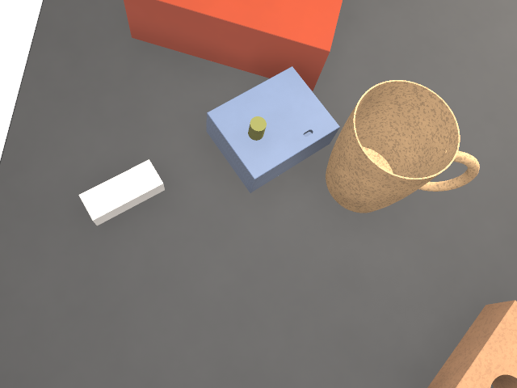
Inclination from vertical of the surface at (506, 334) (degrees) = 90°
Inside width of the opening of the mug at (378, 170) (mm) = 89 millimeters
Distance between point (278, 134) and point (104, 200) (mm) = 179 millimeters
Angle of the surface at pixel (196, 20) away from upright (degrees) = 0°
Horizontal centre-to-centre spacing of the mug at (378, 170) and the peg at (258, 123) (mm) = 121 millimeters
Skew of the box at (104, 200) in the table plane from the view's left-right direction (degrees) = 32°
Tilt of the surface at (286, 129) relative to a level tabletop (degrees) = 0°
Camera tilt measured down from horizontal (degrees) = 70°
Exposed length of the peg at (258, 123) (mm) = 20 millimeters
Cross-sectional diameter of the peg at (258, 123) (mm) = 16 millimeters
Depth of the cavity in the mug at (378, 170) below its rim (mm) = 116 millimeters
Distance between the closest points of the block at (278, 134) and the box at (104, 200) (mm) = 70 millimeters
